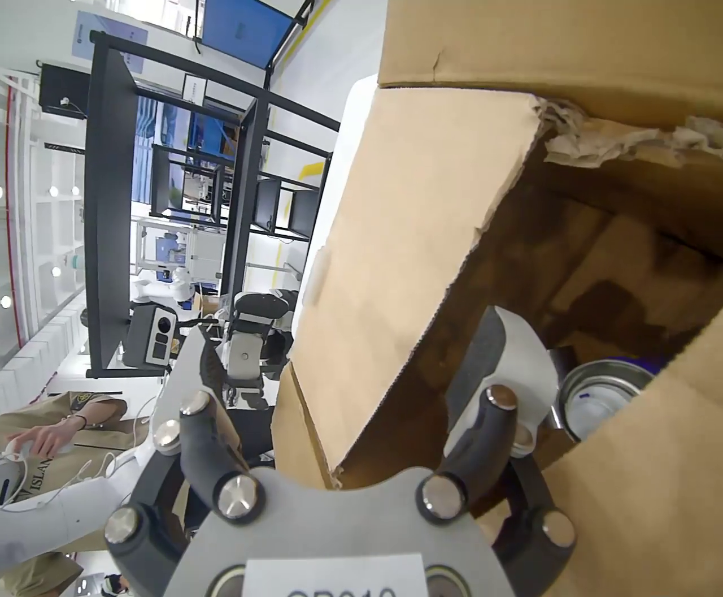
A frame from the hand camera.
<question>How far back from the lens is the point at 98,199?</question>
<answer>about 55.6 centimetres</answer>
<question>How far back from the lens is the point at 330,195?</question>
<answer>about 62.3 centimetres</answer>
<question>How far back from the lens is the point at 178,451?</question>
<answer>about 7.6 centimetres</answer>
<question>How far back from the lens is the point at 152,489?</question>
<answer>about 6.9 centimetres</answer>
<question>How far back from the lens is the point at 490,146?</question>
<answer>about 9.4 centimetres</answer>
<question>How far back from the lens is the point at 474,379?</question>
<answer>about 8.3 centimetres</answer>
